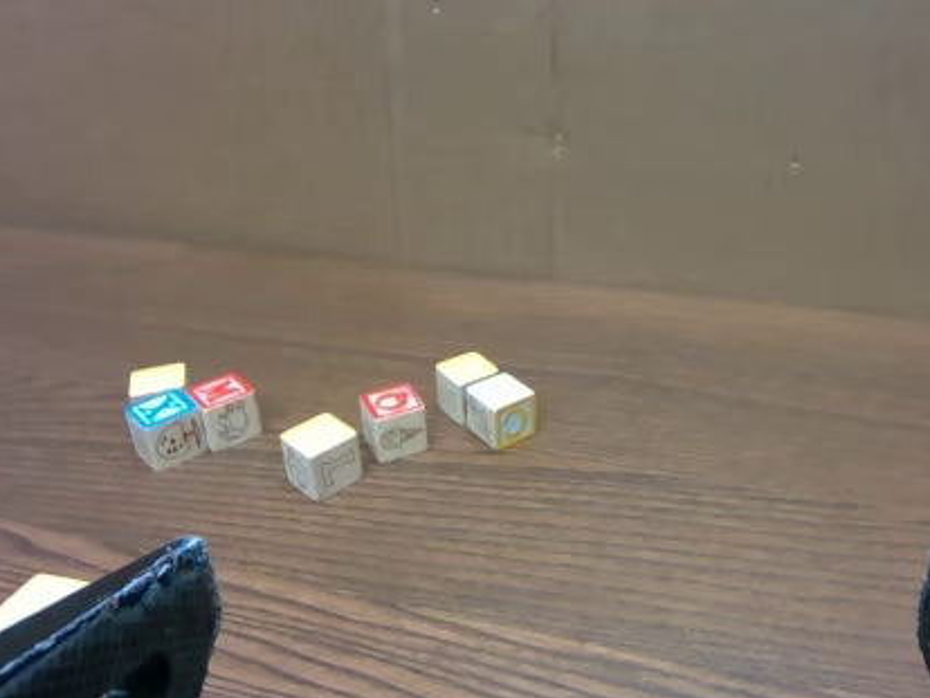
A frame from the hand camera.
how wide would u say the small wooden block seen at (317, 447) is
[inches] Measured across, the small wooden block seen at (317, 447) comes to 1.5 in.
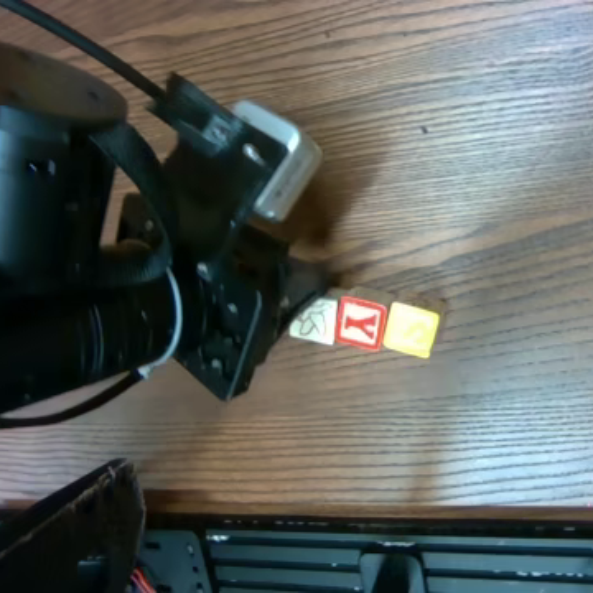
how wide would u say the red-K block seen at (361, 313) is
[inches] Measured across, the red-K block seen at (361, 313) comes to 1.1 in.
